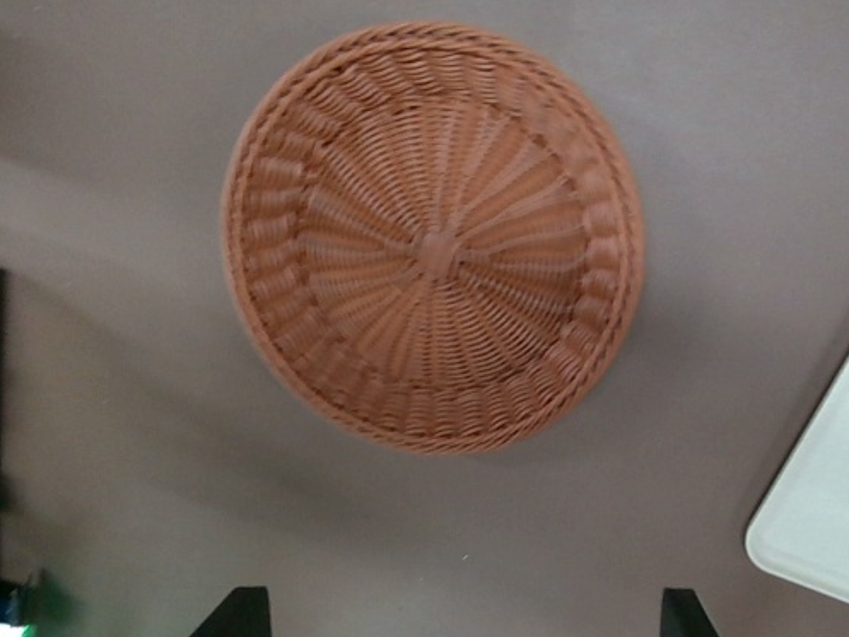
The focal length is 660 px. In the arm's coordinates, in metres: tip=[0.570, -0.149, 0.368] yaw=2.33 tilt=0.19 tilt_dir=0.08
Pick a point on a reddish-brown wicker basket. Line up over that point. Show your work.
Reddish-brown wicker basket: pixel (431, 241)
Going straight down, the gripper lands at: (557, 310)
Gap right in the image ≈ -0.093 m
Gap up in the image ≈ 0.051 m
Image right, in the arm's axes = (cos(yaw), sin(yaw)) = (cos(2.33), sin(2.33)) = (-0.688, 0.725)
Image up, in the arm's axes = (-sin(yaw), cos(yaw)) = (-0.725, -0.688)
Move = gap right × image right + gap up × image up = -0.093 × (-0.688, 0.725) + 0.051 × (-0.725, -0.688) = (0.027, -0.103) m
Target = tip + move = (0.570, -0.149) + (0.027, -0.103) = (0.597, -0.252) m
Length of the move = √(0.027² + (-0.103)²) = 0.106 m
Lined up already (within 0.02 m)? 0.106 ≥ 0.02, so no
